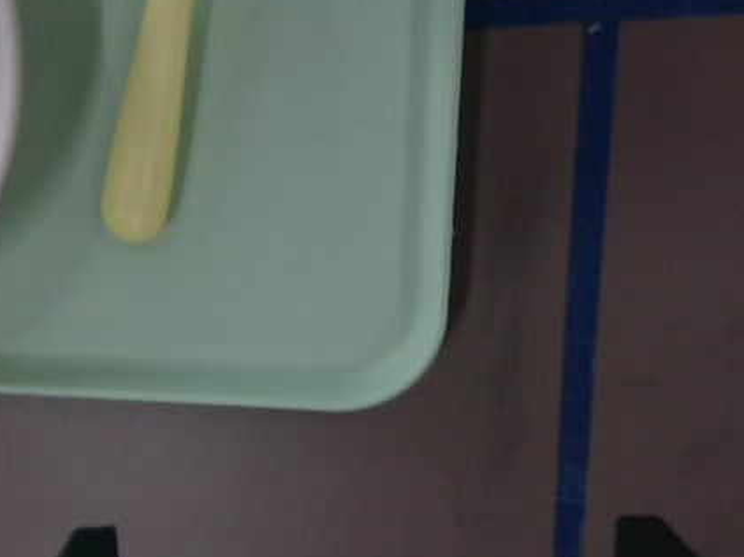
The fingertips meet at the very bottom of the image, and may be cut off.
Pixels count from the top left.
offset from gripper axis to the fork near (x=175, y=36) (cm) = 5.1 left, 11.2 up
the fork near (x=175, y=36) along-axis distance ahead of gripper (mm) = 96
